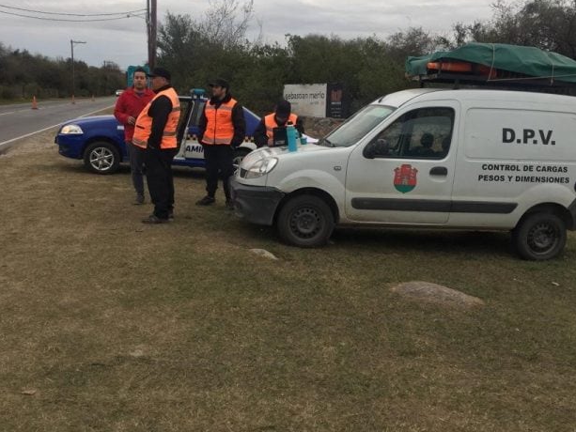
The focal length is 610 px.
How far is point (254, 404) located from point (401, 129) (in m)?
3.94

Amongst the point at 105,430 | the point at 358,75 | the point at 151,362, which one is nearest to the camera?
the point at 105,430

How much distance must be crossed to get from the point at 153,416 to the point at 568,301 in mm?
4002

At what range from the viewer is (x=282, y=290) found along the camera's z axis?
516 cm

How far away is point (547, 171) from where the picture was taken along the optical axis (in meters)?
6.66

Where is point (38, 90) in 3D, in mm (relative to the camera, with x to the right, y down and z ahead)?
(-29552, -14891, 72559)

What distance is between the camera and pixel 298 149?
6.81 meters

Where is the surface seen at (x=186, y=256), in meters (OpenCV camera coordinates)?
(-0.98, 0.39, 5.91)

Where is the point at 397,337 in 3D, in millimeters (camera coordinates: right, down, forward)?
(783, 866, 4397)

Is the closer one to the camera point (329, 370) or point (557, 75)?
point (329, 370)

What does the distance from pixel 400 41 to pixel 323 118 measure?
1623cm

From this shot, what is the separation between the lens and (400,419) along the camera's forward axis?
10.9 feet

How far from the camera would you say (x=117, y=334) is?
162 inches

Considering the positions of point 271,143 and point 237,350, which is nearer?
point 237,350

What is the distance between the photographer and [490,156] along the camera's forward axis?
658 centimetres

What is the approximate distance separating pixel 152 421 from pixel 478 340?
96.4 inches

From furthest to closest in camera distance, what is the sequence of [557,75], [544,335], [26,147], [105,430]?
[26,147] > [557,75] > [544,335] > [105,430]

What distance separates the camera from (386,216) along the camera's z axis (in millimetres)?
6612

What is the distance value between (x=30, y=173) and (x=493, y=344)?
28.8 ft

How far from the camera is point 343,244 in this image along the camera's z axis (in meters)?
6.97

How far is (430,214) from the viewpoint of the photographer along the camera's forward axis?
6.61m

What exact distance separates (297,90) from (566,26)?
29.1ft
